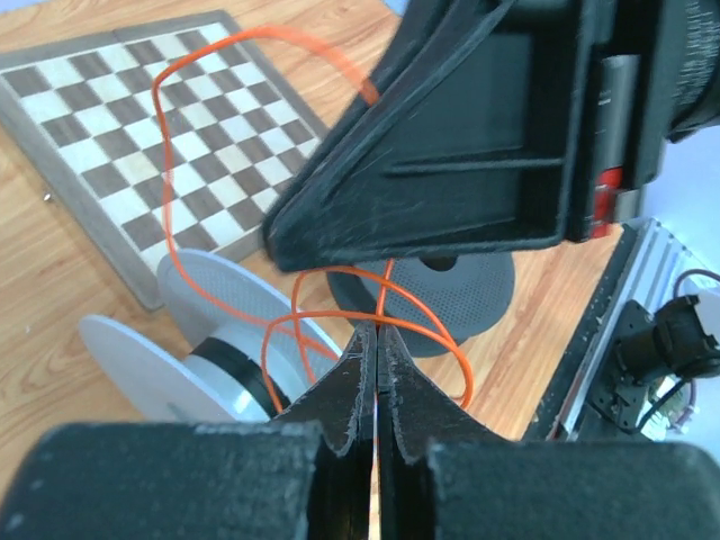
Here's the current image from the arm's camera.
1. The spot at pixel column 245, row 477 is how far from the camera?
33 mm
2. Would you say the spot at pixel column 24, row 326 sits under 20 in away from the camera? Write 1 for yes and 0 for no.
1
